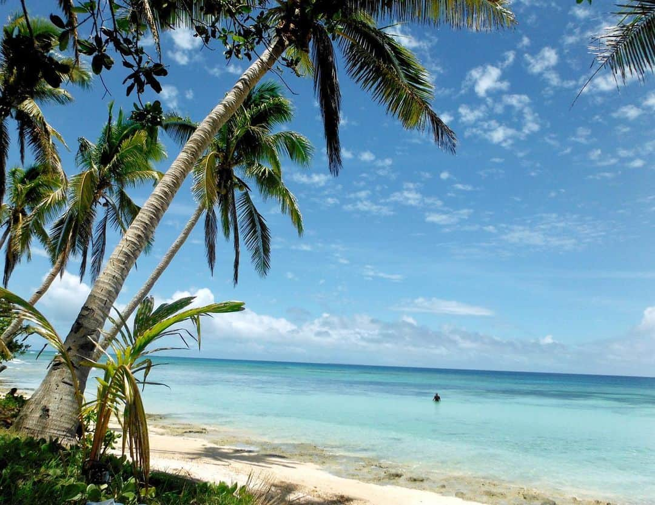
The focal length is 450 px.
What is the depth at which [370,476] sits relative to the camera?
8.97 metres

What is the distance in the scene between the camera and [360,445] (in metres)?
12.4

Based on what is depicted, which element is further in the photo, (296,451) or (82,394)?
(296,451)

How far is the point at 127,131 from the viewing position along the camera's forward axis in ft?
42.7

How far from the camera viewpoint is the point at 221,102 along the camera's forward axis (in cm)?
648

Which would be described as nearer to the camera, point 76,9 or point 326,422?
point 76,9

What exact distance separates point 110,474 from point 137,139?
1012 centimetres

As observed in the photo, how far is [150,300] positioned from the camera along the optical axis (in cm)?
454

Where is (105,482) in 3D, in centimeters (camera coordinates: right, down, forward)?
(-181, 187, 367)

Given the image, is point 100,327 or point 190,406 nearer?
point 100,327

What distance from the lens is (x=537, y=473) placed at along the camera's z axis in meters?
10.4

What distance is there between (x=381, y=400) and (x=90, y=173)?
884 inches

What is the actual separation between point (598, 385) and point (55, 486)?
85.1 m

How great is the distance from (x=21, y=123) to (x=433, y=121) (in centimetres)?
998

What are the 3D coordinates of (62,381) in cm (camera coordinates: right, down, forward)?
(-256, 124, 436)

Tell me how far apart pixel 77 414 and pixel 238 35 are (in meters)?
3.85

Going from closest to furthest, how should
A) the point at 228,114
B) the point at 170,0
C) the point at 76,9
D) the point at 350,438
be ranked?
the point at 76,9, the point at 170,0, the point at 228,114, the point at 350,438

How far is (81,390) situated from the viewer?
462cm

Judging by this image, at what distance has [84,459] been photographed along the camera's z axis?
148 inches

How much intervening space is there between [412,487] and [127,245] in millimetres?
6560

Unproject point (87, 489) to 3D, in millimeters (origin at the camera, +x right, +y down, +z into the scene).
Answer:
(-1736, 1712, 3256)

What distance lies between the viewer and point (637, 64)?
4758 mm

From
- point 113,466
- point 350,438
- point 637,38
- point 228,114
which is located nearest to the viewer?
point 113,466
